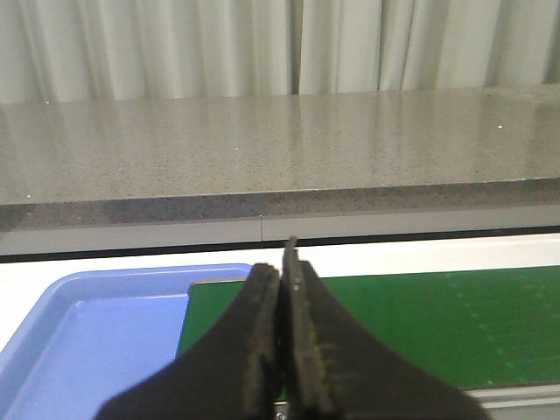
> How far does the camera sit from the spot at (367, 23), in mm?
1120 millimeters from the camera.
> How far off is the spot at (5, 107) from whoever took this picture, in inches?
The depth is 45.2 inches.
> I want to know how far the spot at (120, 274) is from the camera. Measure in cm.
Roughly 54.2 centimeters from the viewpoint.
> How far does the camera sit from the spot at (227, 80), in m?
1.170 meters or so.
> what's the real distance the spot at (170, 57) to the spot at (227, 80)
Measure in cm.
It's about 16.0 centimeters.
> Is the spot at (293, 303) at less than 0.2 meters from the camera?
yes
